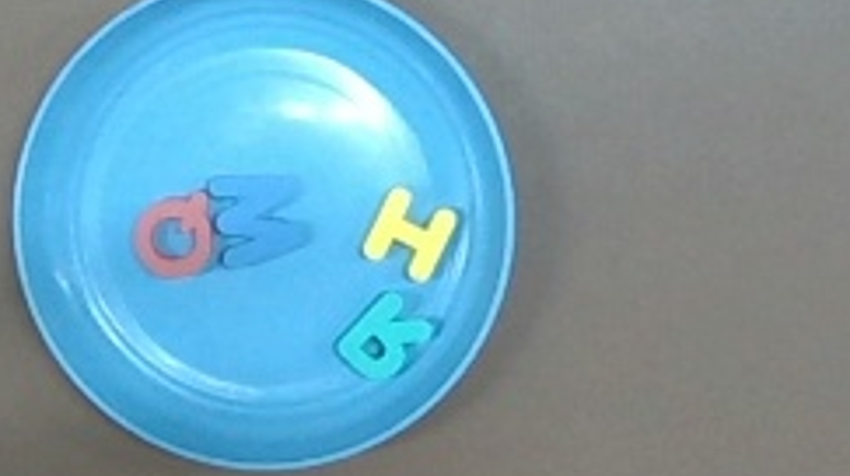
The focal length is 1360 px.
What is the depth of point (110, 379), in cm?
54.4
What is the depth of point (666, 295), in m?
0.56
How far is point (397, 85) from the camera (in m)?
0.54
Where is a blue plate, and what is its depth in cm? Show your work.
Position in the image: (260, 180)
Opposite edges: (15, 220), (512, 220)
Span in pixels = 512 − 15 = 497 px
True span ≈ 19.7 cm
Depth = focal length × true span ÷ span in pixels = 1360 × 19.7 ÷ 497 = 53.9 cm
